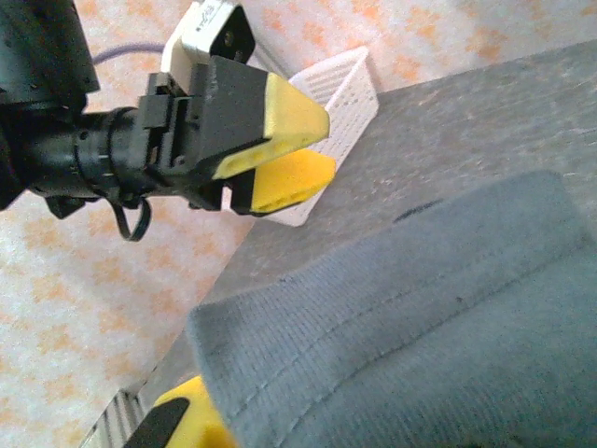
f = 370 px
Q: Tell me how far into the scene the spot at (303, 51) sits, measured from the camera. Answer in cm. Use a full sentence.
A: The spot at (303, 51) is at a depth of 73.4 cm.
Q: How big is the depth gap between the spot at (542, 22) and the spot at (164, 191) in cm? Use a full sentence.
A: Relative to the camera, the spot at (542, 22) is deeper than the spot at (164, 191) by 23.1 cm.
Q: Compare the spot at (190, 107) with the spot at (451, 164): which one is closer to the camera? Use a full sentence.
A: Comparing how far the spot at (190, 107) and the spot at (451, 164) are from the camera, the nearer is the spot at (190, 107).
